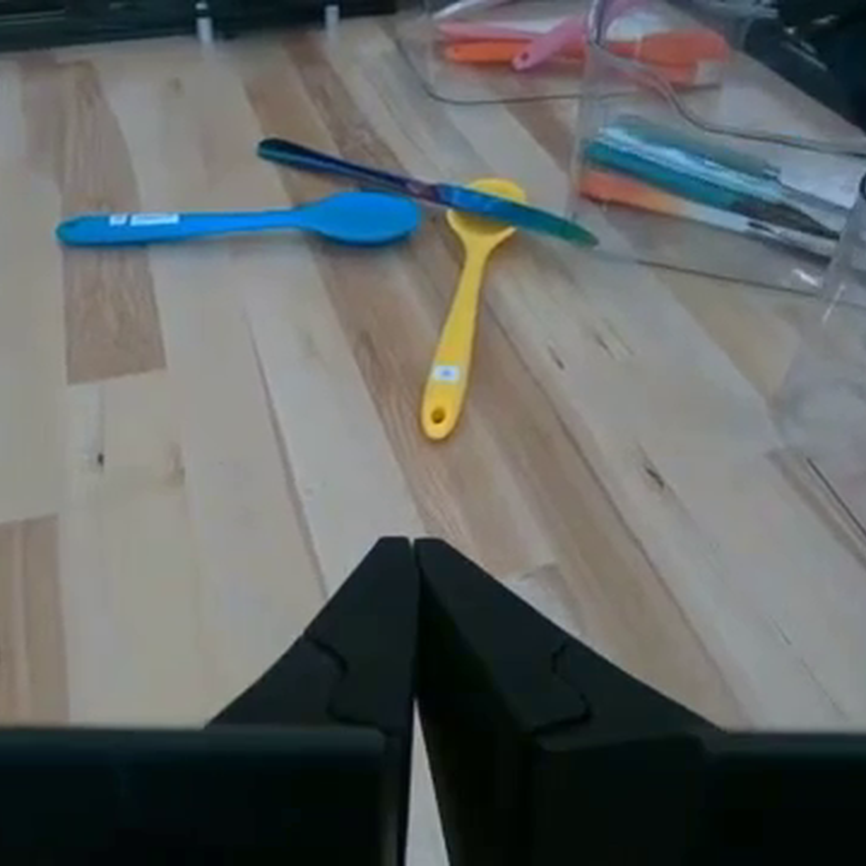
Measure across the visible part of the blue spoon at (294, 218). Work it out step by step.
Actual span ≈ 19.1 cm
Edge pixels: (75, 218), (419, 218)
Span in pixels = 419 - 75 = 344 px
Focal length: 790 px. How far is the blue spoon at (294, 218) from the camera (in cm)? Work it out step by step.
Distance = focal length · actual span / span in pixels = 790 · 19.1 / 344 = 43.9 cm
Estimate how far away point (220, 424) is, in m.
0.347
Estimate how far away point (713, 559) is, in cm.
30.0
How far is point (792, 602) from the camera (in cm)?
28.8
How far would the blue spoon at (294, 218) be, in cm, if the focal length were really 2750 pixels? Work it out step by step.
Distance = focal length · actual span / span in pixels = 2750 · 19.1 / 344 = 152.7 cm
